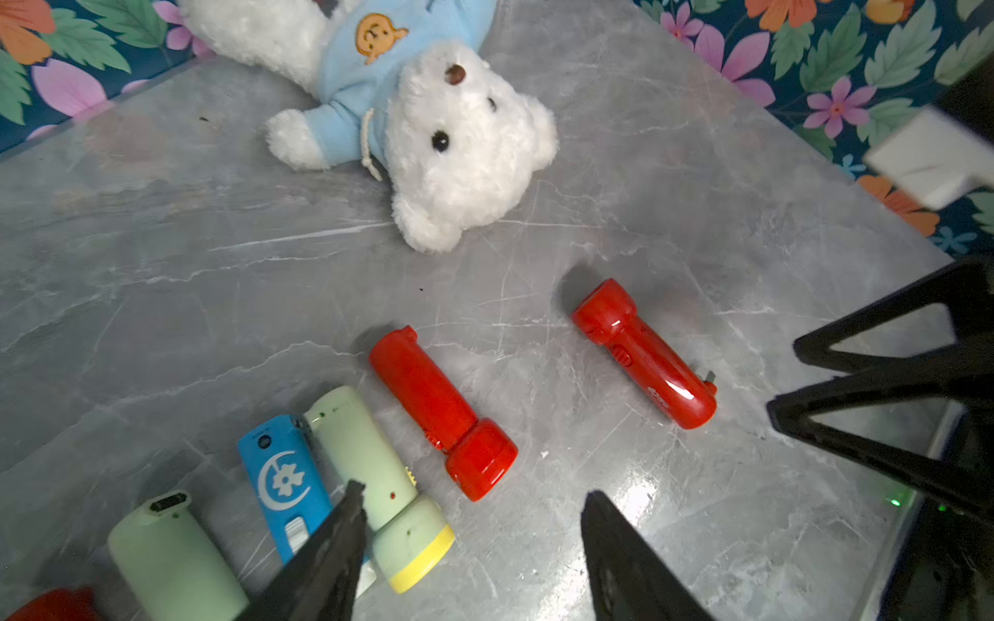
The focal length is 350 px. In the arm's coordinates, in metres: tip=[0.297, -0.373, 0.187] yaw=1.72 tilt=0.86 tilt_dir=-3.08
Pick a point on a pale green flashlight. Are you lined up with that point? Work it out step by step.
Pale green flashlight: at (377, 473)
Going straight down, the gripper lands at: (460, 482)
Offset right in the image ~ -0.053 m
Offset up in the image ~ 0.005 m
Image right, in the arm's axes = (cos(yaw), sin(yaw)) = (cos(1.72), sin(1.72)) = (-0.149, 0.989)
Image up, in the arm's axes = (-sin(yaw), cos(yaw)) = (-0.989, -0.149)
Move = offset right * image right + offset up * image up = -0.053 * (-0.149, 0.989) + 0.005 * (-0.989, -0.149) = (0.003, -0.053) m
Goal = tip + move = (0.297, -0.373) + (0.003, -0.053) = (0.300, -0.426) m
Length of the move = sqrt(0.003**2 + (-0.053)**2) = 0.053 m
Lined up (within 0.02 m)? 0.053 >= 0.02, so no
